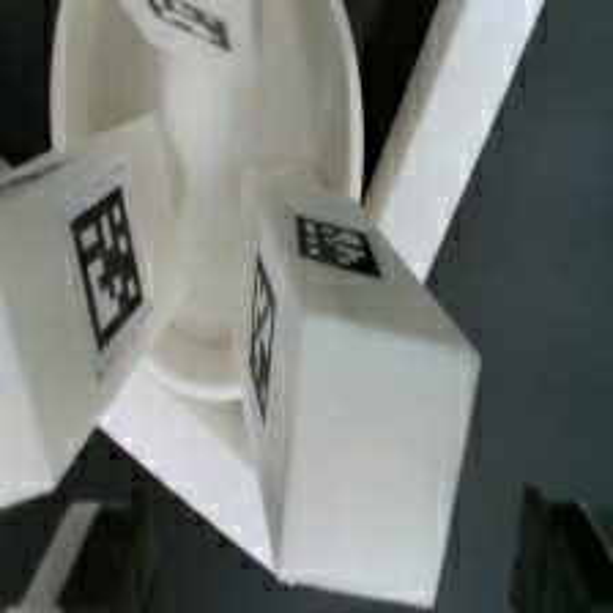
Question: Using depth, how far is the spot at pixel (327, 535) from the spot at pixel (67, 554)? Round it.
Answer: roughly 5 cm

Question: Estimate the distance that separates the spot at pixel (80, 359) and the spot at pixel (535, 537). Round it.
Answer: roughly 10 cm

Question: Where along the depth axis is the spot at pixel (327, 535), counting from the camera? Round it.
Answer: roughly 9 cm

